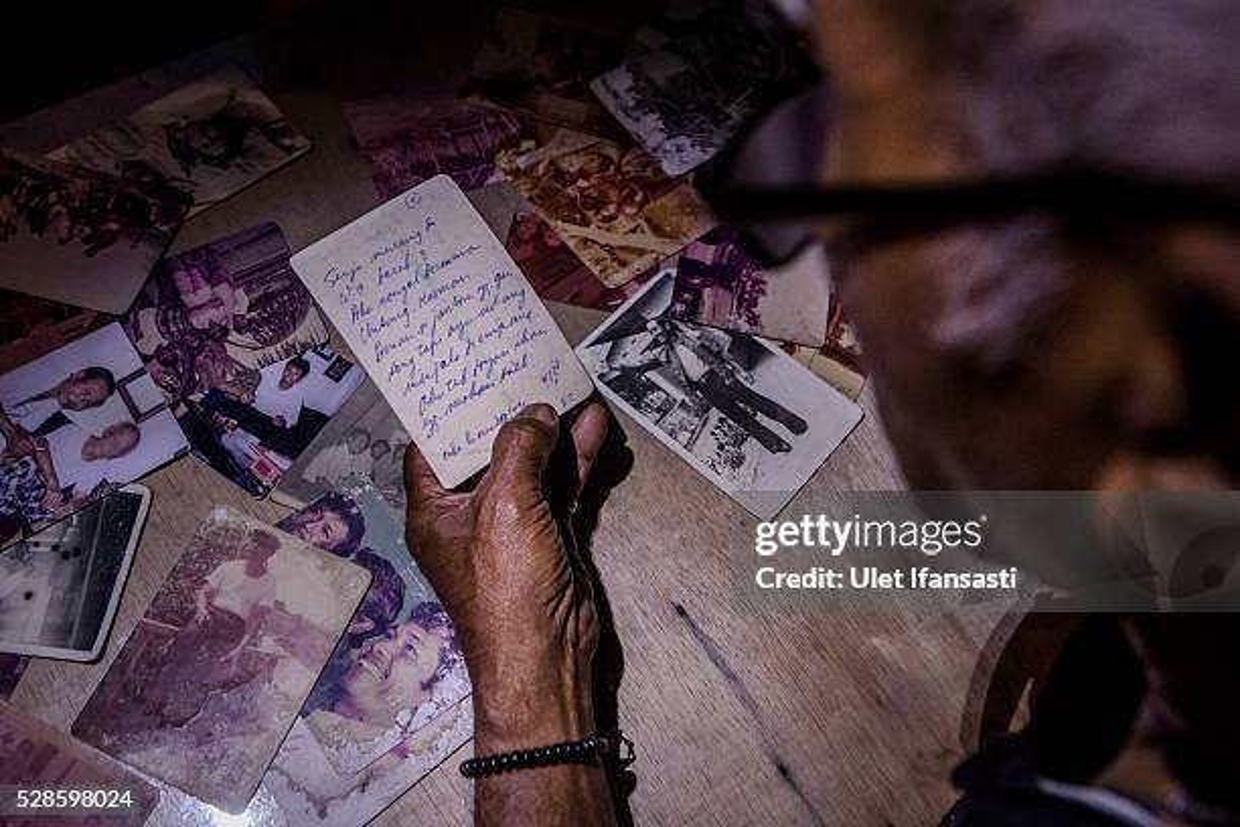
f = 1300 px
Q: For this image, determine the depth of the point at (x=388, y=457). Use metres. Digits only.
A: 0.573
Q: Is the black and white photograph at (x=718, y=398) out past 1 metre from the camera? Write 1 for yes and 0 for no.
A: 0
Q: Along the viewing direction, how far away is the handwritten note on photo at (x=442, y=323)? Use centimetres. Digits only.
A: 57.4
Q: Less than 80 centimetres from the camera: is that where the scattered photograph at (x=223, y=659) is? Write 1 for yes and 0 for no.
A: 1
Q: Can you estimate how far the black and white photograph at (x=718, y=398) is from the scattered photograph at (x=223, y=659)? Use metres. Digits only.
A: 0.240
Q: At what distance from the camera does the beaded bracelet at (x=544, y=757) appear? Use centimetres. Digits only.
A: 52.0
